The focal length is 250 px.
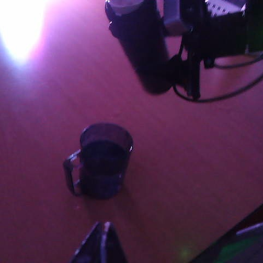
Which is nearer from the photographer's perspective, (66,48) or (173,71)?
(173,71)

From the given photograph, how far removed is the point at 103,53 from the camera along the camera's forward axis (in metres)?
0.799

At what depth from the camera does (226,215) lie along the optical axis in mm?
419

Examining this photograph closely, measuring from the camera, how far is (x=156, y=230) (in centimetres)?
37.8

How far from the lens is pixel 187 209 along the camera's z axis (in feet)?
1.364

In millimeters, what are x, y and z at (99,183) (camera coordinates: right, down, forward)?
(-47, 78, 372)

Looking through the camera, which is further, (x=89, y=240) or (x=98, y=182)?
(x=98, y=182)

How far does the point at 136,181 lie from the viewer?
441mm

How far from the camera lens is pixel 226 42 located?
0.335 meters

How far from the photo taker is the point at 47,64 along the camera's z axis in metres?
0.692

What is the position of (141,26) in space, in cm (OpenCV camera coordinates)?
(1.3, -13.1, 31.2)

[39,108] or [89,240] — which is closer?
[89,240]

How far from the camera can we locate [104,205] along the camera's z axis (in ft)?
1.298

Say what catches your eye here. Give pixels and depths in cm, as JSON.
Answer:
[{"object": "cup", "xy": [103, 160], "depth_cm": 34.1}]

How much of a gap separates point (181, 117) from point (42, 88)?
0.345 meters

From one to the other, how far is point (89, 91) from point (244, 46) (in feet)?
1.280

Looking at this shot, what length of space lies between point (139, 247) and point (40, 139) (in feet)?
0.882

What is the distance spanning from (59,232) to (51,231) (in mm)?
11
